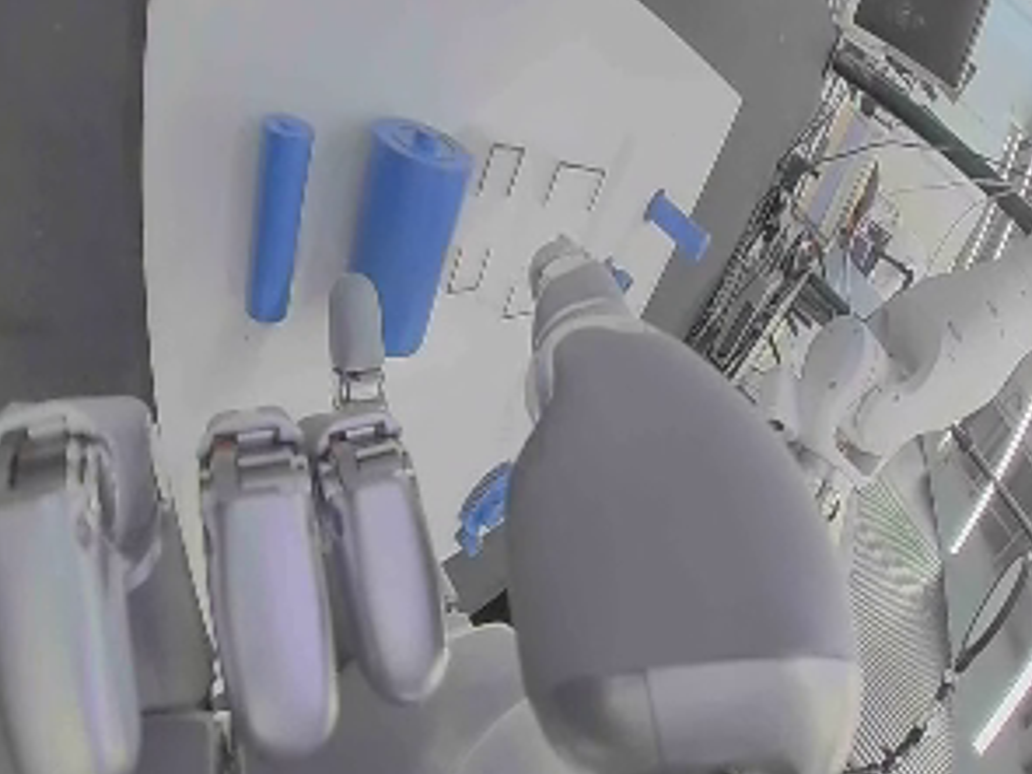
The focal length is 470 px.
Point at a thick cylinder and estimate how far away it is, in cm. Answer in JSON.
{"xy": [411, 236], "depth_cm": 13.7}
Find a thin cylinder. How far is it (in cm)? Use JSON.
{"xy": [274, 211], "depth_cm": 12.1}
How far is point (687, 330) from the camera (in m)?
0.617
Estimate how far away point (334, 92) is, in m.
0.127
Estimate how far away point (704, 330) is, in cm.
65.3
